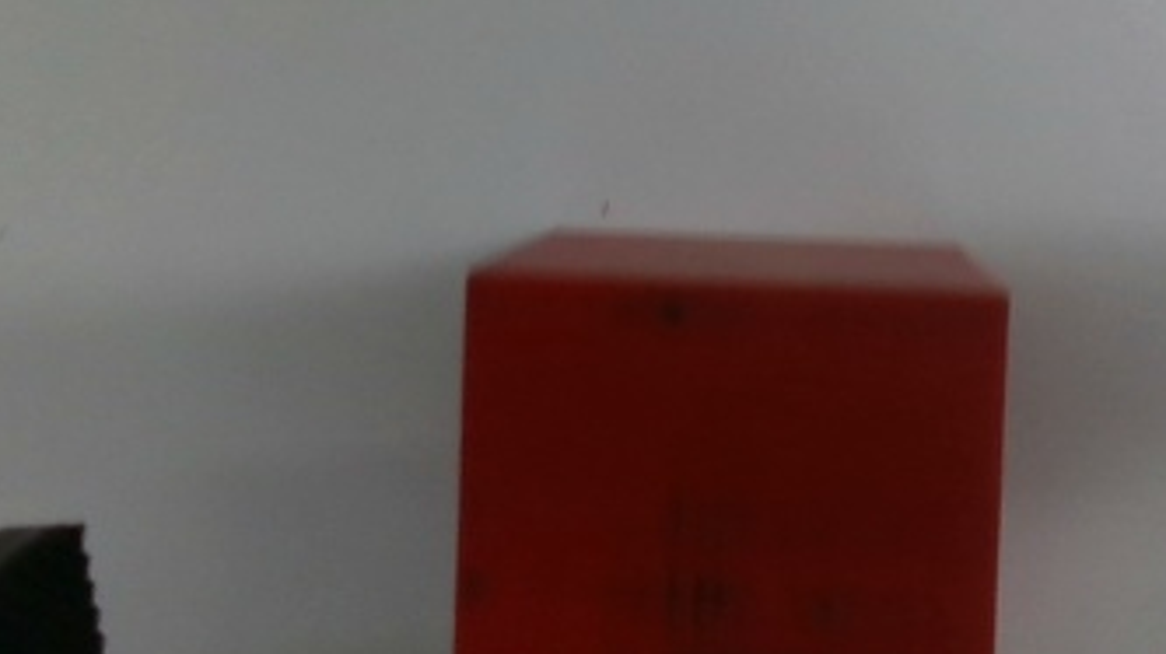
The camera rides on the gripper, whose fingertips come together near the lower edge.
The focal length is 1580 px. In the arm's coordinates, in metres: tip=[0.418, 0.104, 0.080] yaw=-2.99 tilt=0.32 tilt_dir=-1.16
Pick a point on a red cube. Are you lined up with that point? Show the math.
Red cube: at (737, 438)
Where the gripper would land: (799, 514)
Error right in the picture ≈ -0.006 m
Error up in the picture ≈ 0.007 m
Picture right, in the arm's axes = (cos(yaw), sin(yaw)) = (cos(-2.99), sin(-2.99)) = (-0.989, -0.151)
Picture up, in the arm's axes = (-sin(yaw), cos(yaw)) = (0.151, -0.989)
Move = error right * picture right + error up * picture up = -0.006 * (-0.989, -0.151) + 0.007 * (0.151, -0.989) = (0.007, -0.006) m
Target = tip + move = (0.418, 0.104) + (0.007, -0.006) = (0.425, 0.098) m
Distance to move = sqrt(0.007^2 + (-0.006)^2) = 0.009 m
Lined up (within 0.02 m)? 0.009 < 0.02, so yes
